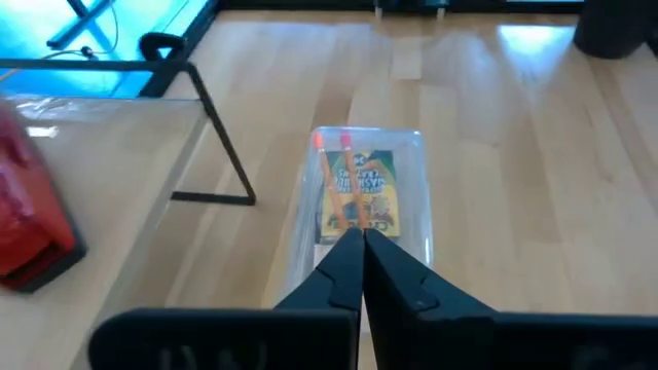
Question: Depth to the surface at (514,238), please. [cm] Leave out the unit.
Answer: 32.8

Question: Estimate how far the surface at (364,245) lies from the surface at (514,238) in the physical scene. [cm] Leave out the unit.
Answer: 29.5

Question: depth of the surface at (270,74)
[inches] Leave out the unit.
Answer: 20.1

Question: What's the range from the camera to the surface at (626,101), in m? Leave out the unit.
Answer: 0.421

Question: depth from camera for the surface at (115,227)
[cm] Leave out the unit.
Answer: 19.8

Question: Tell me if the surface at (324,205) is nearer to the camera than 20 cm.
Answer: no

